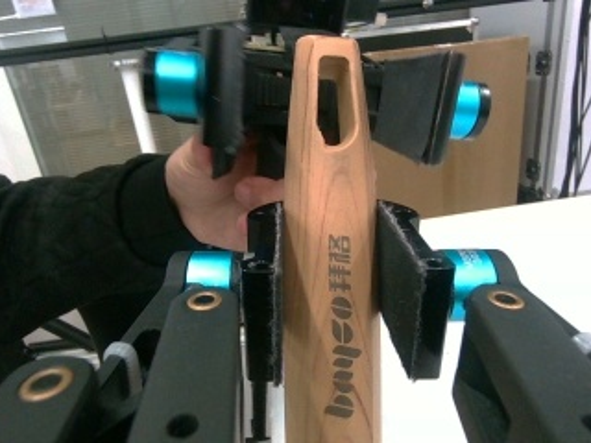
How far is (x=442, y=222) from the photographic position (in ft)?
1.938

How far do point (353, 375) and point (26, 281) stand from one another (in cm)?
34.3

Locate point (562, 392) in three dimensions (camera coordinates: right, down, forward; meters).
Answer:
(0.034, 0.022, 0.051)

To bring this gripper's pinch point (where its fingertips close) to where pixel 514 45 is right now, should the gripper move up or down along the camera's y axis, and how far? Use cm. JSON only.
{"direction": "up", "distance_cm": 79.9}

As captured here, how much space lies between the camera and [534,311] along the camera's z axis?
6.6 centimetres

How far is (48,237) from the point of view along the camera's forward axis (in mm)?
319

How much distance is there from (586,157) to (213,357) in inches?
54.33

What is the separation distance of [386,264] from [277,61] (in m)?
0.116

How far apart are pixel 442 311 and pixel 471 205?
7.090 ft

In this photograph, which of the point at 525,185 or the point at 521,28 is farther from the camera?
the point at 525,185

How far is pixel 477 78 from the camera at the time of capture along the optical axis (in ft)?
5.958

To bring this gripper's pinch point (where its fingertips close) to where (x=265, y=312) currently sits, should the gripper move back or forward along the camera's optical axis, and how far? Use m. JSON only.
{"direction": "back", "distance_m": 0.038}

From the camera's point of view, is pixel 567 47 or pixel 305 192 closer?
pixel 305 192

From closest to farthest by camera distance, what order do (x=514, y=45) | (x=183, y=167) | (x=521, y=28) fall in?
1. (x=183, y=167)
2. (x=514, y=45)
3. (x=521, y=28)

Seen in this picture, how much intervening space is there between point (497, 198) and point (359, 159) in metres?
2.232

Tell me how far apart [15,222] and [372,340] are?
344 mm

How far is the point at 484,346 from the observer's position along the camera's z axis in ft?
0.210

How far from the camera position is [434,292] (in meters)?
0.072

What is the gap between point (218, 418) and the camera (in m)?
0.047

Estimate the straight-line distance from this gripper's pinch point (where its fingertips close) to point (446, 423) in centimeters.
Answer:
22.5

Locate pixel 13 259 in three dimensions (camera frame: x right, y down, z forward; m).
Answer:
(-0.234, 0.032, 0.327)

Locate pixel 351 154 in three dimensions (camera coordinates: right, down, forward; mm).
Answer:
(13, -15, 90)

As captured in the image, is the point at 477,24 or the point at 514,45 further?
the point at 477,24

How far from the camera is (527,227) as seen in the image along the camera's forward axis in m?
0.537

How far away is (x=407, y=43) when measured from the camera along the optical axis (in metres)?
1.910

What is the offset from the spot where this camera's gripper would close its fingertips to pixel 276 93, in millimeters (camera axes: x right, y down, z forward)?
(-15, -61, 58)

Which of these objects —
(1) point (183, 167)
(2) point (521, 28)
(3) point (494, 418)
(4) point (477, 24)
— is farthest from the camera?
(4) point (477, 24)
